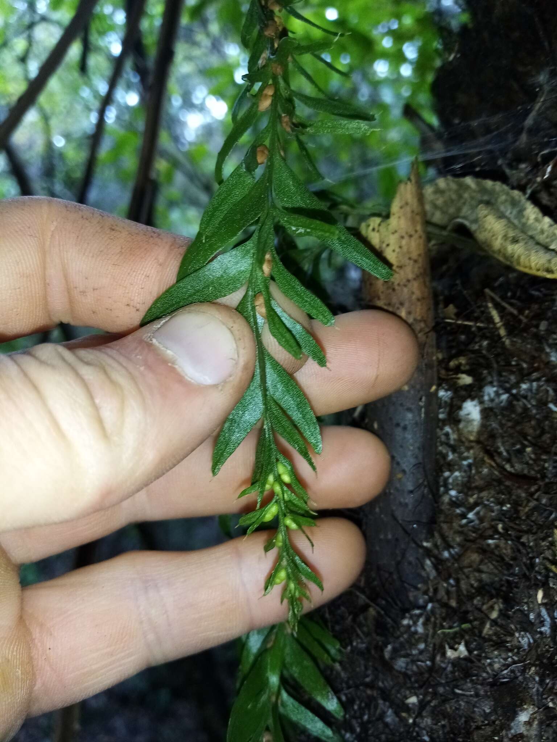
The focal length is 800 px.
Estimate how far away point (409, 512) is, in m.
0.168
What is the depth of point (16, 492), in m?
0.122
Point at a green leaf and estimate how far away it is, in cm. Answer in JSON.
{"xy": [206, 283], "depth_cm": 13.5}
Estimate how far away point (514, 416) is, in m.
0.158
